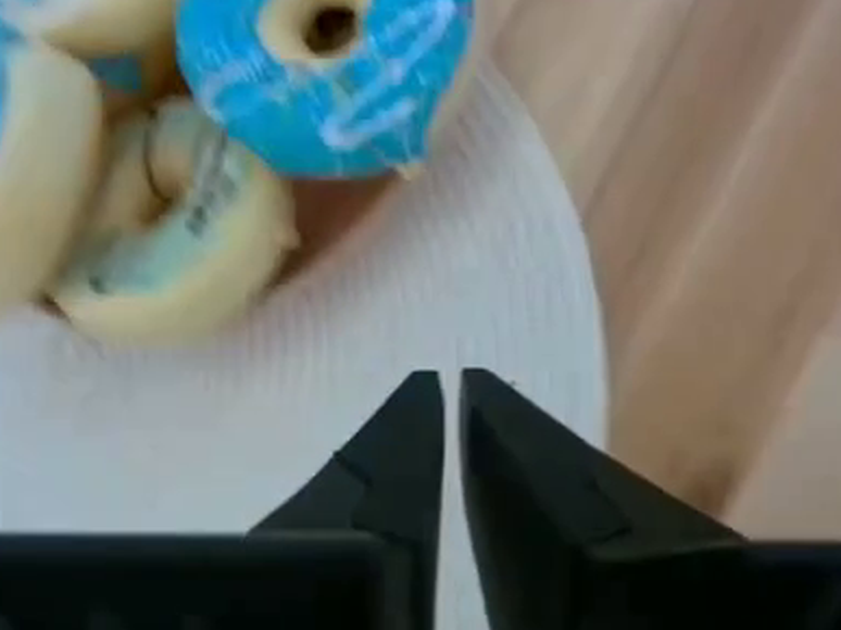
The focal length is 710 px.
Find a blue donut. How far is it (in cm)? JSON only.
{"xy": [320, 27], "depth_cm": 19.2}
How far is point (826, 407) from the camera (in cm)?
20.0
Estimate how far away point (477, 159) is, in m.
0.231
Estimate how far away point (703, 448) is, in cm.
20.5
